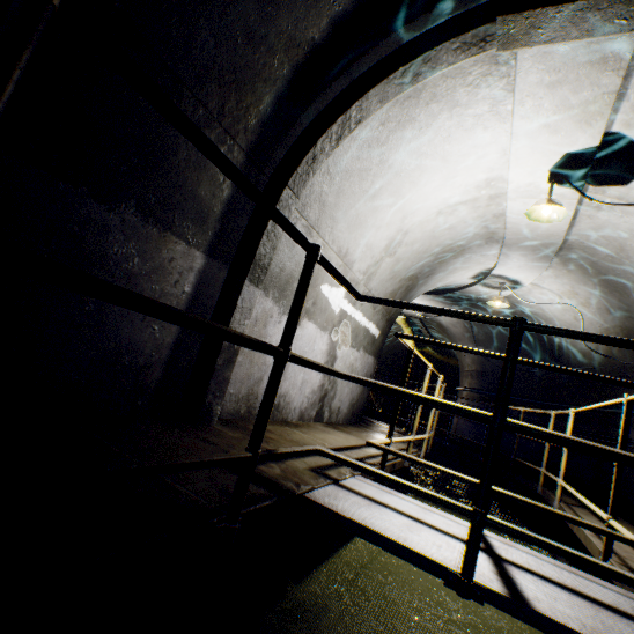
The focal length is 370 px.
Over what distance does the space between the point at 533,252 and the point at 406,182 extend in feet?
10.6

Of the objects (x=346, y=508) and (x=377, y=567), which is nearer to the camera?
(x=346, y=508)

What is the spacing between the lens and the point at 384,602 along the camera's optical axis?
325 cm

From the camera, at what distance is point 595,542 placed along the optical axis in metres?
3.36

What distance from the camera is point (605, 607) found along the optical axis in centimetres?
196

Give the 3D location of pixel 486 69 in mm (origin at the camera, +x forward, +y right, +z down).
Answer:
(3463, 1570, -2307)

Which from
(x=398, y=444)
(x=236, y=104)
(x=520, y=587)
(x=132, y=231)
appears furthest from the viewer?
(x=398, y=444)

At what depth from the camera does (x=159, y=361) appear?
2807mm

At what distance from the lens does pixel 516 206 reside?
5.35 metres

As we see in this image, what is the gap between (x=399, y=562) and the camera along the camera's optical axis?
162 inches

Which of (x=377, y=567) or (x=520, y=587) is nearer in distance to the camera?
(x=520, y=587)

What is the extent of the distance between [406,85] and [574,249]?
460cm

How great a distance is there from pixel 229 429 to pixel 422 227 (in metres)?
4.28

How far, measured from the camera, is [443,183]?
16.4ft

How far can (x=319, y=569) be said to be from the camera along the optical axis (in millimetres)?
3068

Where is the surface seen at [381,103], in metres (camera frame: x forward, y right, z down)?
(3.31, 0.57, -1.92)

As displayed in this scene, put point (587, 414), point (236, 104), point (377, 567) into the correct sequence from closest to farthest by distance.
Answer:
point (236, 104)
point (377, 567)
point (587, 414)

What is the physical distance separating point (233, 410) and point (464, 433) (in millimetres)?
9827

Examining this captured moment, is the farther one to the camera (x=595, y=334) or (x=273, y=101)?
(x=273, y=101)

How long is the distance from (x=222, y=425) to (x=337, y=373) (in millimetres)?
1609

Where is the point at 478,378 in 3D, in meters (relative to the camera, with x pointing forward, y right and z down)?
(11.64, 4.91, 1.88)

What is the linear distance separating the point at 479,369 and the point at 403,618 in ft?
31.4

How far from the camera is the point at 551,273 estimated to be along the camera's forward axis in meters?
7.32
